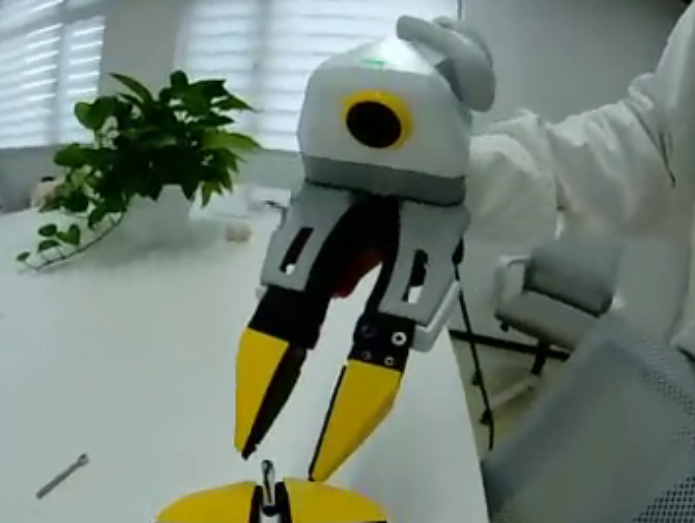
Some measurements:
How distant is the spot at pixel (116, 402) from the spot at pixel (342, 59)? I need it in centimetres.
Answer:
approx. 31.7 cm
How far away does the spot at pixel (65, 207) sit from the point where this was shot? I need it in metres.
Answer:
approx. 0.615 m
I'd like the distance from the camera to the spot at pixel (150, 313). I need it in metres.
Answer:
approx. 0.482 m
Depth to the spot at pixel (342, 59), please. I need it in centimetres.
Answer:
approx. 15.2 cm
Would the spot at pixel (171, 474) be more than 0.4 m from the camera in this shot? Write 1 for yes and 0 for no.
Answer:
0
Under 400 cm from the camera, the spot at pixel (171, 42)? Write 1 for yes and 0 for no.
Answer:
1
